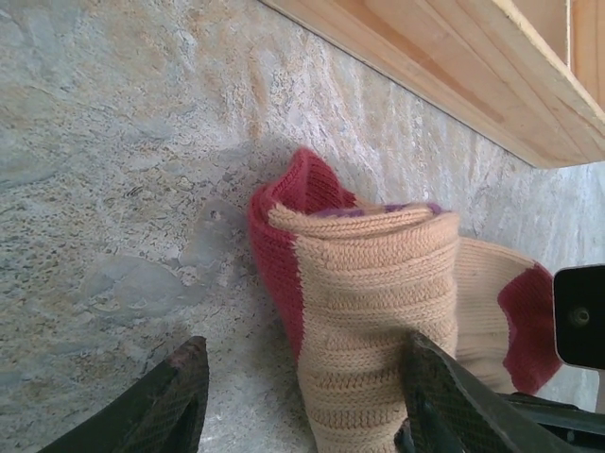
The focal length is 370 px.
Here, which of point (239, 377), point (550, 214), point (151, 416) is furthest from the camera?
point (550, 214)

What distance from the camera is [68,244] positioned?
8.2cm

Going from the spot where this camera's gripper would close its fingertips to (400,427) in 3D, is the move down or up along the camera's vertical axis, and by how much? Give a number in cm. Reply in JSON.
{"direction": "down", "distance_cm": 2.0}

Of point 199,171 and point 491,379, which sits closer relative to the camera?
point 199,171

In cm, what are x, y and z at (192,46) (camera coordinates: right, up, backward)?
(-3.0, 5.0, -10.2)

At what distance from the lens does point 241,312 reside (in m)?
0.108

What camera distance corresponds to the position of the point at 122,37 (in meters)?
0.091

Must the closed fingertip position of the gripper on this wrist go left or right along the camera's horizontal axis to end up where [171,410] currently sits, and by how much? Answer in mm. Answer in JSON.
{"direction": "left", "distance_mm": 26}

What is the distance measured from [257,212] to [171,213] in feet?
0.079

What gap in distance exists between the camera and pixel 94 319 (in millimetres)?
84

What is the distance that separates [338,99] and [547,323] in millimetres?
147

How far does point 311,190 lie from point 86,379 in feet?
0.247

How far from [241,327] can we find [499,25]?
0.125m

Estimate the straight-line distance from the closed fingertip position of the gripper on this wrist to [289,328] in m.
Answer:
0.008

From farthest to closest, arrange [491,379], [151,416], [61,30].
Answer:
[491,379] → [61,30] → [151,416]

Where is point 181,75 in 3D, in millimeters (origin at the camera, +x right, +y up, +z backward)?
(-33, 41, -99)

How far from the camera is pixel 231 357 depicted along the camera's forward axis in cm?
10.5

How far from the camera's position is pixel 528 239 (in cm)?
23.9

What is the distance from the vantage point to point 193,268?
9.9cm

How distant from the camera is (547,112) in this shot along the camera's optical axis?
171 mm

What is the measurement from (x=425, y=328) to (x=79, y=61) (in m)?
0.105

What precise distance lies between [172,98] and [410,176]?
4.11 inches

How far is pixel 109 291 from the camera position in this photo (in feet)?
0.283

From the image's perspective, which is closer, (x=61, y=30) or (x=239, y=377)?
(x=61, y=30)

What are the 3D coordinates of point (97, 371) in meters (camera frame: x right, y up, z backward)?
(-0.047, -0.033, -0.084)

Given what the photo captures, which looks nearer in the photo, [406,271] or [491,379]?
[406,271]

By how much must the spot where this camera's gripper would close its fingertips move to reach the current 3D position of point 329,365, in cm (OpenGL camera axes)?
(0.6, -0.2, 0.3)
